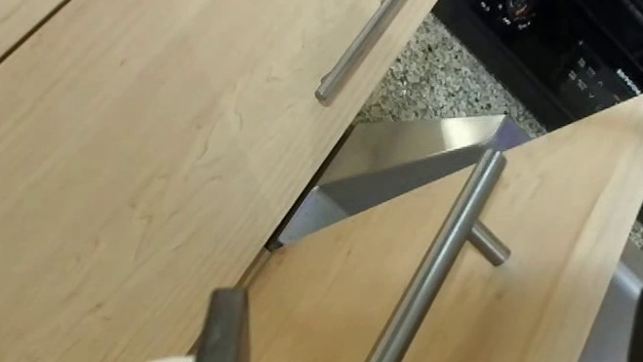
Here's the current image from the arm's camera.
<question>How far from the tall wood door at (72, 137) is point (490, 19)?</question>
<answer>about 77.8 cm</answer>
<question>how far apart point (528, 50) and point (67, 157)</question>
<answer>about 83.5 cm</answer>
<question>How far does the camera sit from the tall wood door at (72, 137)?</question>
<answer>about 56.2 cm</answer>
<question>what is distance of point (490, 19) to the camera</question>
<answer>about 115.2 cm</answer>
<question>Can you tell me whether point (575, 99) or point (286, 258) is closer to the camera?</question>
<answer>point (286, 258)</answer>
<question>How far off is point (69, 37) from point (329, 45)?</question>
<answer>about 24.6 cm</answer>
<question>Point (67, 157) vs point (528, 50): is the first one nearer the camera?</question>
<answer>yes</answer>
